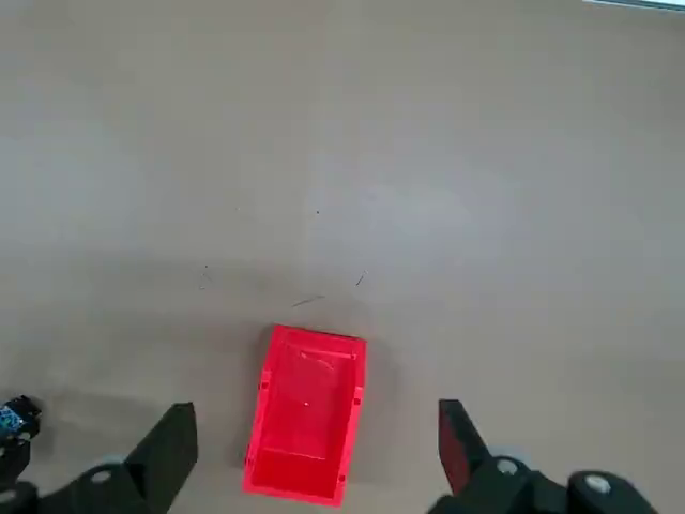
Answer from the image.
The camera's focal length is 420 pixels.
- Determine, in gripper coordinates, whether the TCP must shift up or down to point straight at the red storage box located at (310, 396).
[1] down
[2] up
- 1
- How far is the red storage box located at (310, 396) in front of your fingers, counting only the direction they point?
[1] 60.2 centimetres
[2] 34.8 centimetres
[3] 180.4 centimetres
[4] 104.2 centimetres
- 2
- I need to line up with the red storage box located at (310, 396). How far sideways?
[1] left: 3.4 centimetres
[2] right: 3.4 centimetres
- 1
